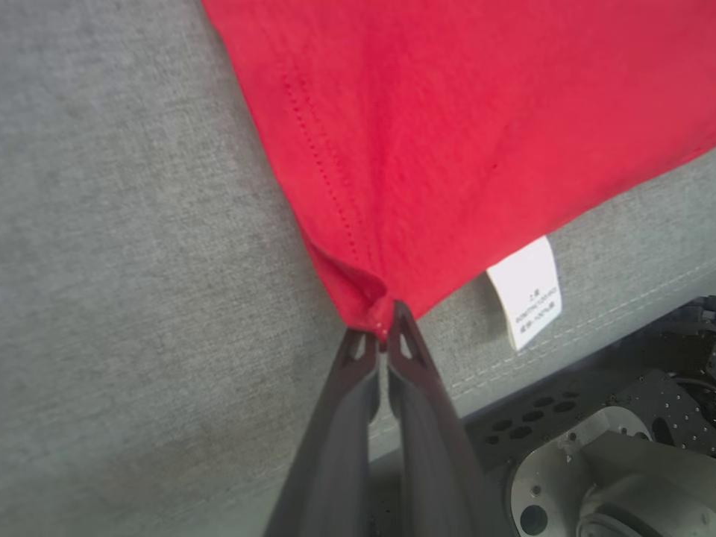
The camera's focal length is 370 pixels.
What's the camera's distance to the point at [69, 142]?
10 centimetres
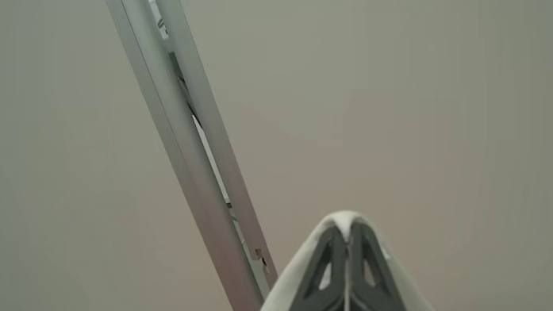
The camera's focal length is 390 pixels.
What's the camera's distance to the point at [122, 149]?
49 centimetres
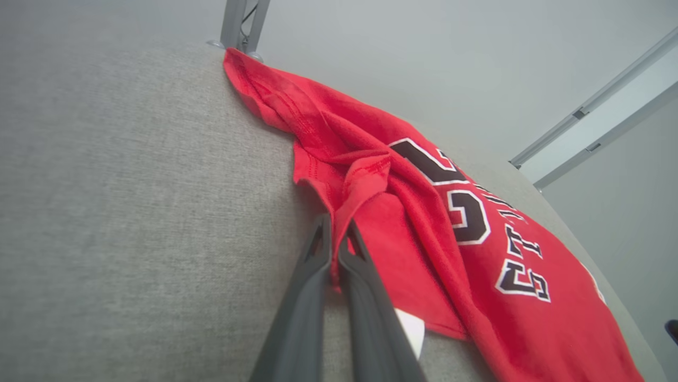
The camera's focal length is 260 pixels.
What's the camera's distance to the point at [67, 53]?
16 centimetres
